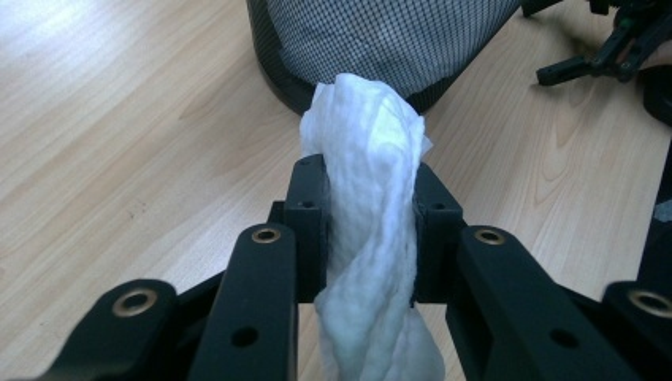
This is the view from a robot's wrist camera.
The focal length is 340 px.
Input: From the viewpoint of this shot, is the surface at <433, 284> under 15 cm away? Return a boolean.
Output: true
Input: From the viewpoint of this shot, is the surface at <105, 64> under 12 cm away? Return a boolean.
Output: false
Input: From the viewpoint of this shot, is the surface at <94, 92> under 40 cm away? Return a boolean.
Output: true
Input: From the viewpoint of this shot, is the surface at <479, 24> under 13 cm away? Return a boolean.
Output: false
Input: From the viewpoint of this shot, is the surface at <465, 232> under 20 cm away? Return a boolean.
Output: true
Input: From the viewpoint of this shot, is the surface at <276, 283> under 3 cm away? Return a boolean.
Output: false
